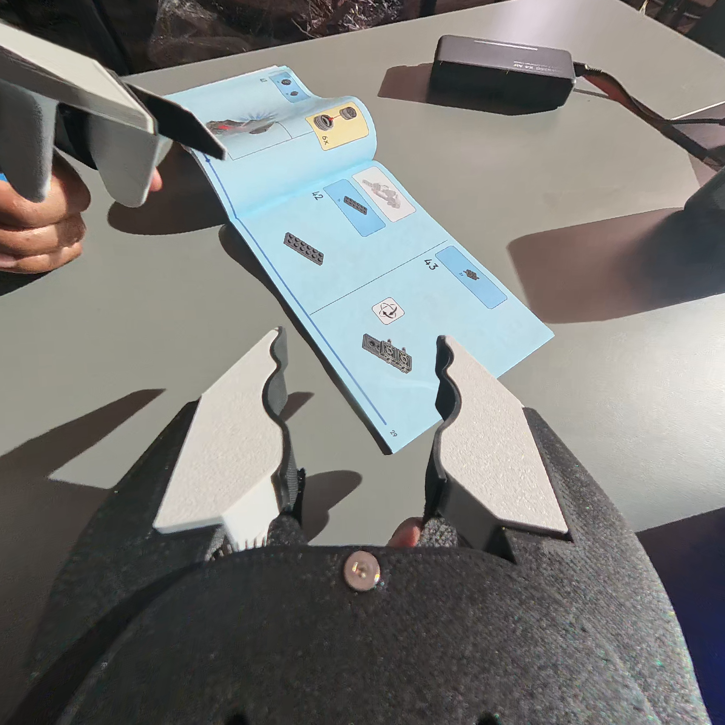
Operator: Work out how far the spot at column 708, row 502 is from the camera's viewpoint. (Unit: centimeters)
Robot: 15.2 centimeters
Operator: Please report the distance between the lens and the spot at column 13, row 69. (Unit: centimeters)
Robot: 10.2 centimeters
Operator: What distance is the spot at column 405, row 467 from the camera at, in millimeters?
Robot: 155 millimeters
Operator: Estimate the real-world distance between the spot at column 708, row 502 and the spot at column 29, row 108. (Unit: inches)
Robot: 13.4 inches
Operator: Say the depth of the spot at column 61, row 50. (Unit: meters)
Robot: 0.110 meters
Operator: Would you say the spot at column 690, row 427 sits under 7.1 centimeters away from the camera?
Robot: no
